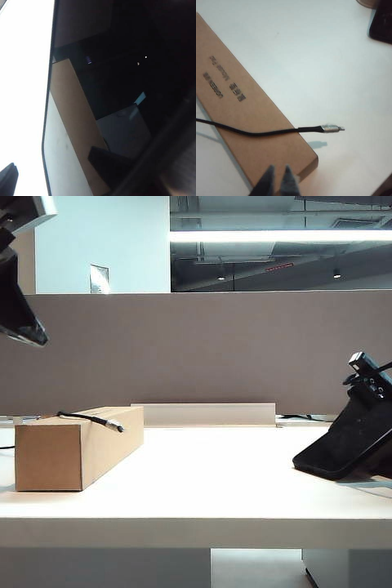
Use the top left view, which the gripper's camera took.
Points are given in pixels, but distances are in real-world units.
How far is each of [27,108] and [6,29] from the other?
23.6 cm

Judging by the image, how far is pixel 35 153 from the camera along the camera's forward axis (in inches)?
7.28

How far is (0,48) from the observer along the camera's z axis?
1.212ft

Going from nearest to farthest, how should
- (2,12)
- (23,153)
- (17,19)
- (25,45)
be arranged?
(23,153), (25,45), (17,19), (2,12)

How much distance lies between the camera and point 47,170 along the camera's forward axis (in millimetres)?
164

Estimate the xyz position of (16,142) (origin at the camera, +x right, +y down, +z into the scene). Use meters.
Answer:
(-0.098, 0.054, 0.221)

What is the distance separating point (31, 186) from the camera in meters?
0.18

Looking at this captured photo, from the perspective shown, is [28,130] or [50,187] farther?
[28,130]

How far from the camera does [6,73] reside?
1.010ft

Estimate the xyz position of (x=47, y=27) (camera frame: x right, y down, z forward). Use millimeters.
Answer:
(-65, -91, 238)

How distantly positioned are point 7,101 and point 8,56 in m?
0.09

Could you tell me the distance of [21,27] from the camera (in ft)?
1.01

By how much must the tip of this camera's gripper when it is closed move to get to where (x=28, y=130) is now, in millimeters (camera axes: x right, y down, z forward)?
(-66, 0, 111)

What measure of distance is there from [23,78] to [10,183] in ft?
0.60

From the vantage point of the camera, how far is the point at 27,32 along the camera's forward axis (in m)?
0.28

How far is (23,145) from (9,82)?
0.413ft

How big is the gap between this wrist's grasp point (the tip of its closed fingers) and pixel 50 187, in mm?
76

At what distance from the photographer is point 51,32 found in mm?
224

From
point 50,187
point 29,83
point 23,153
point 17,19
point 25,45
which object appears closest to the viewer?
point 50,187

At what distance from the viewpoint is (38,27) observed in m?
0.26

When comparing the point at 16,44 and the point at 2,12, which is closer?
the point at 16,44

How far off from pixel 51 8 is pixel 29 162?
191 mm

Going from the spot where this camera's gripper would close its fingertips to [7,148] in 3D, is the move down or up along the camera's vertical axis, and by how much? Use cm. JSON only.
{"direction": "down", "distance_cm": 2.8}

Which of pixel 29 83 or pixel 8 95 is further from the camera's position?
pixel 8 95

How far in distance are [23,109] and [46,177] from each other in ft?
0.32

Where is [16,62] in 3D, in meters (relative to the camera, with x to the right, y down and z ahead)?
(-0.127, -0.054, 0.286)
